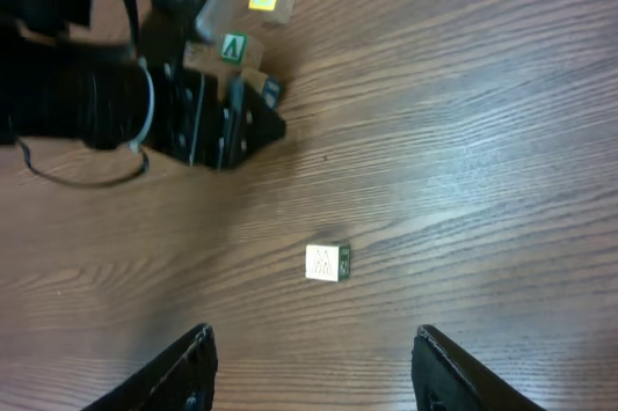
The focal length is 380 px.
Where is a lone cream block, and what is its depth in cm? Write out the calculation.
Position in the image: (327, 262)
Endpoints: (305, 262), (350, 262)
Apparent size = 350 - 305 = 45 px
Physical size: about 4.1 cm
Distance = focal length * physical size / apparent size = 380 * 4.1 / 45 = 34.6 cm
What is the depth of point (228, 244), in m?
0.405
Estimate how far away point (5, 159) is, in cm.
59.3
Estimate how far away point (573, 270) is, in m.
0.272
